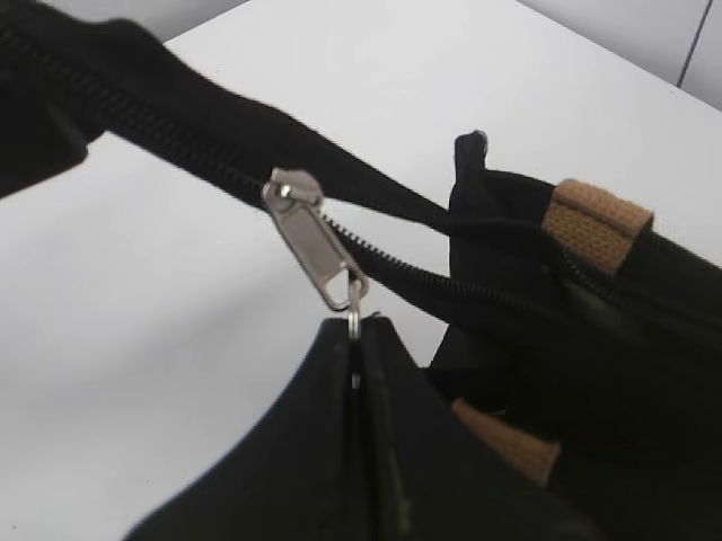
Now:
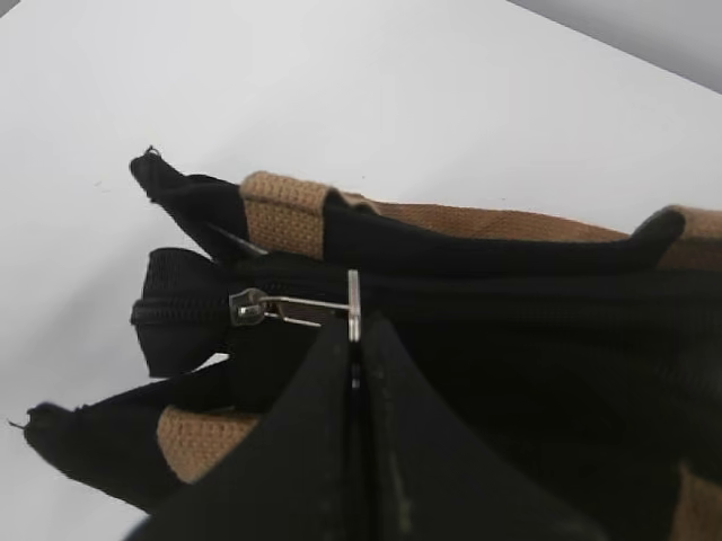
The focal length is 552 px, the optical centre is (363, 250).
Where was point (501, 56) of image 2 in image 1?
[707, 134]
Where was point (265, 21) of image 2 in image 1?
[442, 60]
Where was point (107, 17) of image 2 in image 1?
[278, 31]
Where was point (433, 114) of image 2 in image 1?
[626, 179]
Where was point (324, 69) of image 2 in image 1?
[502, 114]
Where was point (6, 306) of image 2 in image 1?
[128, 287]
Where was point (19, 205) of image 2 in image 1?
[161, 190]
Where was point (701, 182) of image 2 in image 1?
out of view
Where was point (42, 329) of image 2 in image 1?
[163, 319]
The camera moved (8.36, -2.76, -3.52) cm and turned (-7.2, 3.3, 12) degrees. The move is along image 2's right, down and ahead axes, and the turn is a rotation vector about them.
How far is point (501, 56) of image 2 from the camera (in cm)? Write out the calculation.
Match in image 1: (707, 134)
Lens distortion: small
Without the rotation = (707, 134) rotated by (7.2, -3.3, -12) degrees = (639, -3)
Disparity in x = 639 - 501 = 138 px
Pixels from centre = 639 - 363 = 276 px
Depth = (focal length × move right - pixels from centre × move ahead) / disparity = (552 × 8.36 - 276 × (-3.52)) / 138 = (4614.72 - (-971.52)) / 138 = 5586.24 / 138 = 40.5 cm
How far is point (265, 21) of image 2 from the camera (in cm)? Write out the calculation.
Match in image 1: (442, 60)
Lens distortion: small
Without the rotation = (442, 60) rotated by (7.2, -3.3, -12) degrees = (363, -30)
Disparity in x = 363 - 265 = 98 px
Pixels from centre = 363 - 363 = 0 px
Depth = (focal length × move right - pixels from centre × move ahead) / disparity = (552 × 8.36 - 0 × (-3.52)) / 98 = (4614.72 - 0) / 98 = 4614.72 / 98 = 47.1 cm
